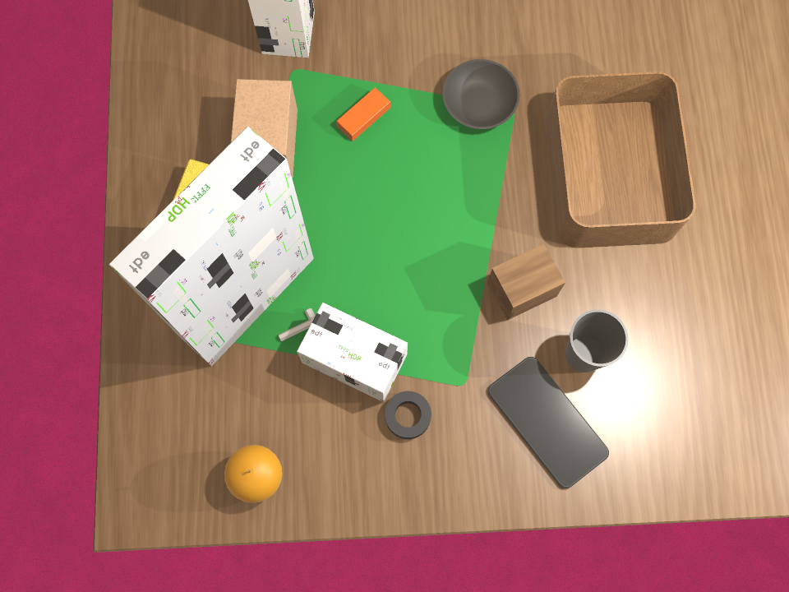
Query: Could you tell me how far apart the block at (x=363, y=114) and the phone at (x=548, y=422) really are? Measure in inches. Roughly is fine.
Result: 18 inches
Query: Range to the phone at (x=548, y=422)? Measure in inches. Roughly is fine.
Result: 45 inches
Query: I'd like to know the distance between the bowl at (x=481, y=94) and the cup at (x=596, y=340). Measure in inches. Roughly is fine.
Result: 14 inches
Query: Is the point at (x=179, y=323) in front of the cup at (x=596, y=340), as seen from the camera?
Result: yes
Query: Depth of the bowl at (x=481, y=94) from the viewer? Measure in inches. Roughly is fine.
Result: 50 inches
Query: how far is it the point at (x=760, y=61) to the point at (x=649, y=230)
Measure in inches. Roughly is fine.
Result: 13 inches
